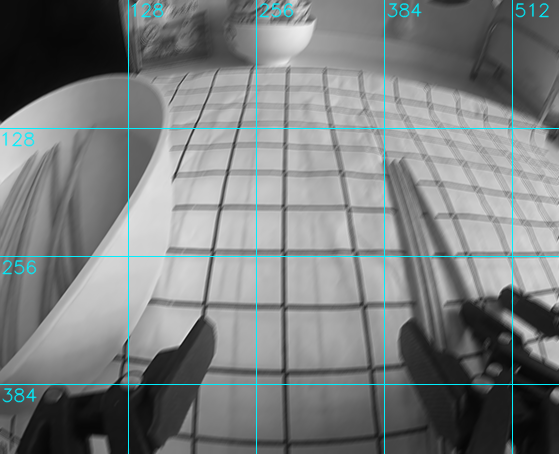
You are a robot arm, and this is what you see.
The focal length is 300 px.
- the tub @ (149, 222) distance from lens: 12.9 cm.
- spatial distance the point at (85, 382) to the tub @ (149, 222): 9.3 cm.
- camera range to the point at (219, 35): 42.7 cm.
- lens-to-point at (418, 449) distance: 10.9 cm.
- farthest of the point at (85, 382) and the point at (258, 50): The point at (258, 50).
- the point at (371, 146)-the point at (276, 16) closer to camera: The point at (371, 146).
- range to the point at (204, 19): 39.2 cm.
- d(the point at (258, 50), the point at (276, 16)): 5.8 cm.
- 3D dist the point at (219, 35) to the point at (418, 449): 57.8 cm.
